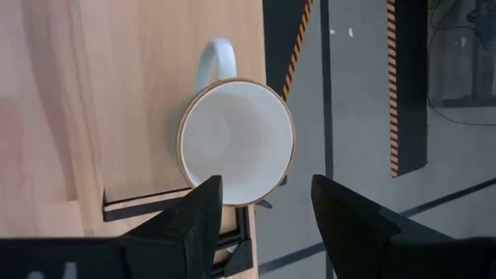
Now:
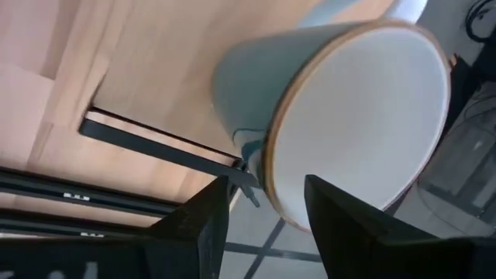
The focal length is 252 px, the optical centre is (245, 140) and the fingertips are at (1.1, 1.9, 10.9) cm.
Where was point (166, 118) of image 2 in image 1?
[152, 184]
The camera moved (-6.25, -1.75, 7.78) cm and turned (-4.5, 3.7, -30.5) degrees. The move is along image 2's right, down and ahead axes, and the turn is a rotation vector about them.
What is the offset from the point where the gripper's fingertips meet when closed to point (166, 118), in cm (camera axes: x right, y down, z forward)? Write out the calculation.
In image 1: (152, 184)
Lens distortion: small
Without the rotation = (152, 184) rotated by (4.5, -3.7, 30.5) degrees = (129, 107)
Disparity in x = 129 - 166 = -37 px
Pixels from centre = 129 - 245 = -116 px
Depth = (focal length · move right - pixels from centre · move ahead) / disparity = (252 · (-6.25) - (-116) · 7.78) / (-37) = (-1575 - (-902.48)) / (-37) = -672.52 / (-37) = 18.2 cm
Right of the camera = (x - centre x) · depth / focal length = (166 - 245) · 18.2 / 252 = -5.7 cm
Down from the camera = (y - centre y) · depth / focal length = (118 - 140) · 18.2 / 252 = -1.6 cm
Offset = (right, down, depth) - fingertips = (-5.7, -1.6, 18.2) - (1.1, 1.9, 10.9) = (-6.8, -3.5, 7.3) cm
Between the fingers? no
